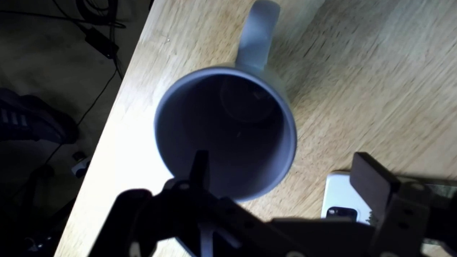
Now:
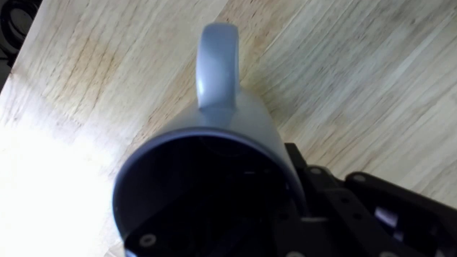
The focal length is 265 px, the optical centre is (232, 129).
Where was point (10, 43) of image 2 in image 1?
[86, 19]
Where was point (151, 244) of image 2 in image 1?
on the gripper
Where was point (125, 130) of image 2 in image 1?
out of view
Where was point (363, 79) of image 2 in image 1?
out of view
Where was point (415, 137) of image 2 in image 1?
out of view
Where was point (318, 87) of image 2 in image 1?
out of view
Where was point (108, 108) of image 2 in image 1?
out of view
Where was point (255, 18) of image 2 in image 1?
out of view
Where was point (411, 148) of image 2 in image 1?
out of view
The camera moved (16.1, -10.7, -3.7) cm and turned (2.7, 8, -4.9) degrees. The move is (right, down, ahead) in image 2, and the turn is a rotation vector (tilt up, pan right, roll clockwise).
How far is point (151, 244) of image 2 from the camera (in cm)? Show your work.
Match in image 1: it moves with the camera, so can't triangulate
Depth by eye ≈ 8.3 cm
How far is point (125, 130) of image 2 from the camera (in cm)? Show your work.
Match in image 1: out of view, so can't triangulate
Depth by eye ≈ 27.7 cm
